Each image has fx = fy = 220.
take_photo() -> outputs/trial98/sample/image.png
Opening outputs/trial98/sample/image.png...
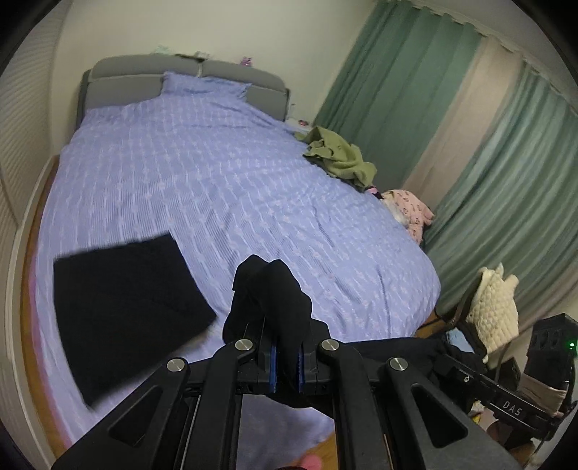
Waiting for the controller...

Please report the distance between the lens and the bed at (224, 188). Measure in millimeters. 781
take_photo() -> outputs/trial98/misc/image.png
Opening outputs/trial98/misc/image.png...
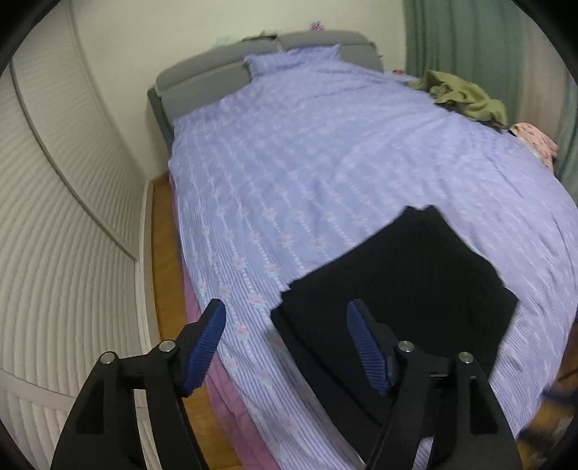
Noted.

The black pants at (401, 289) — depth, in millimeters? 248
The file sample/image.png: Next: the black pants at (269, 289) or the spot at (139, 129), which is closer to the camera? black pants at (269, 289)
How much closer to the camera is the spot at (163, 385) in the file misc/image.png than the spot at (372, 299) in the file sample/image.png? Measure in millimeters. 677
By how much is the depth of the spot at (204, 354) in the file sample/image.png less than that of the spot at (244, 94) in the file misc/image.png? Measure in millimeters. 581
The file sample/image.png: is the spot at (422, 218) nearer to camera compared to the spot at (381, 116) Yes
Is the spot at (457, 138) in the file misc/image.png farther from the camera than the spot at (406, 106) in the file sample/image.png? No
